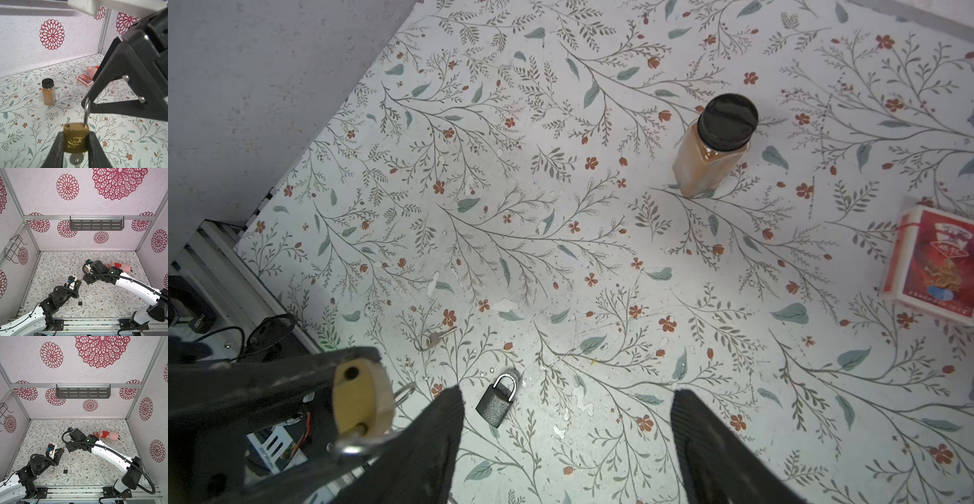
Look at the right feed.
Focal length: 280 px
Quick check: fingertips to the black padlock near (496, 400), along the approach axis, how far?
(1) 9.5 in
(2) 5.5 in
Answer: (2)
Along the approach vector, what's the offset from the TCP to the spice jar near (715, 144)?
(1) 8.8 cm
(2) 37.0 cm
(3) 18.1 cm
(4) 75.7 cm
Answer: (3)
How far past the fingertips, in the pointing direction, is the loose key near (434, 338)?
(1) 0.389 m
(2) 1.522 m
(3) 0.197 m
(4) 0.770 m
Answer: (3)
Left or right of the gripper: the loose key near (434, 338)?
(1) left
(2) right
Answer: (1)
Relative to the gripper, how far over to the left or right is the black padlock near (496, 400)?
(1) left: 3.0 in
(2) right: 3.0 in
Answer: (1)
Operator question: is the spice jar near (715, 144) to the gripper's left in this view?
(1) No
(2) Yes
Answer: (1)
